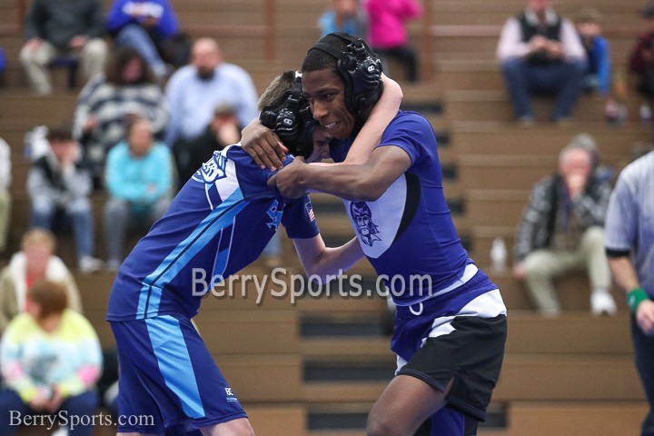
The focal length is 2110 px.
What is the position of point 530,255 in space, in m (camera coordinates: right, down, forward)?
(1.52, 0.28, 15.86)

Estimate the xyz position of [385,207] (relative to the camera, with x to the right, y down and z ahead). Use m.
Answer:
(0.22, -0.04, 7.95)

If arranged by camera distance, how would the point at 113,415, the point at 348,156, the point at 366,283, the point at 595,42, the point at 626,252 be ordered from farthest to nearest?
the point at 595,42 > the point at 366,283 > the point at 113,415 > the point at 626,252 > the point at 348,156

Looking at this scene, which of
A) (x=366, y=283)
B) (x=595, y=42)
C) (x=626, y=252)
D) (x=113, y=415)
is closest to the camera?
(x=626, y=252)

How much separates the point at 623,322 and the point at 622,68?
6.10m

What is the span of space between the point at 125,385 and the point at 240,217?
780 millimetres

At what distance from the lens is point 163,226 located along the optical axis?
8.05m

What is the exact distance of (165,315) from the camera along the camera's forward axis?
787 cm

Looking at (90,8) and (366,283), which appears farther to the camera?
(90,8)

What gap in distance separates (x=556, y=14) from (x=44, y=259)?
7004mm

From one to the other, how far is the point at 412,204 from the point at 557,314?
7.77 m

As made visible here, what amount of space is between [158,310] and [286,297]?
786 cm

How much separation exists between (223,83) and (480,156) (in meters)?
2.50

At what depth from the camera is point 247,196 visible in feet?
26.0

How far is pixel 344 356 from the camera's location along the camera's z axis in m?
15.5

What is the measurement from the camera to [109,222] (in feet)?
52.2

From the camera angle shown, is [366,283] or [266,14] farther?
[266,14]

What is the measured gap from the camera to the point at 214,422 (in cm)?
767

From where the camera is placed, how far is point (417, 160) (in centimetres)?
786

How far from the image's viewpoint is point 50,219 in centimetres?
1636

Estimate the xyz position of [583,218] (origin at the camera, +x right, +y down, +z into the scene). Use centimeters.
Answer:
(190, 0, 1565)

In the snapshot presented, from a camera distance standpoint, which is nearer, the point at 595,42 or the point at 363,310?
the point at 363,310

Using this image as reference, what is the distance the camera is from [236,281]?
1558cm
